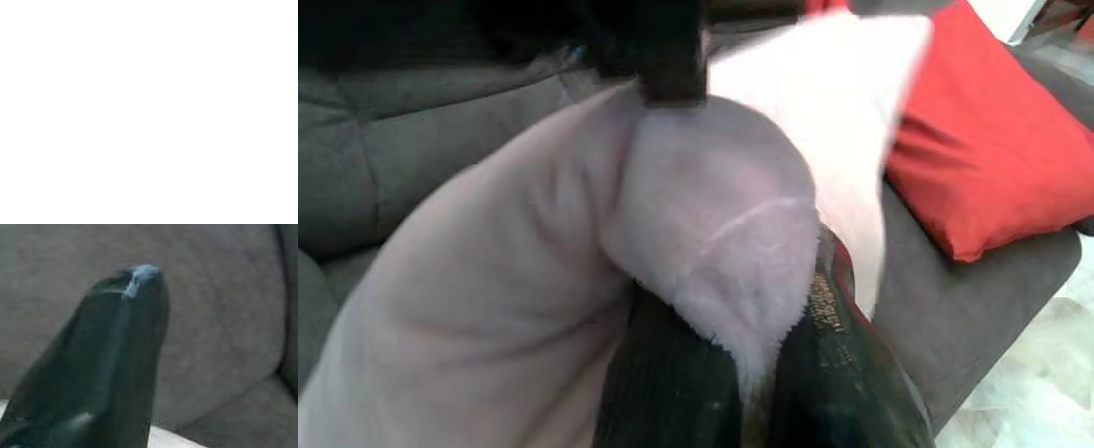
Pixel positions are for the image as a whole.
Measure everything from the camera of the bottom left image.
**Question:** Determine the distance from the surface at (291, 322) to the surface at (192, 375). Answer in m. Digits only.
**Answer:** 0.145

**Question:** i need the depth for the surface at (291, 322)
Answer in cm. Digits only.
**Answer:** 53.1

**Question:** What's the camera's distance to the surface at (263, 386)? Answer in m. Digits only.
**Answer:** 0.564

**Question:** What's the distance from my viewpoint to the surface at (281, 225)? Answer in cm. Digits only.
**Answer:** 52.9

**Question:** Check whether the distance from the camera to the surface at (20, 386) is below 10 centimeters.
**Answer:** Yes

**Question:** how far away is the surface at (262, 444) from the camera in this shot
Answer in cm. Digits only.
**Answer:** 55.0

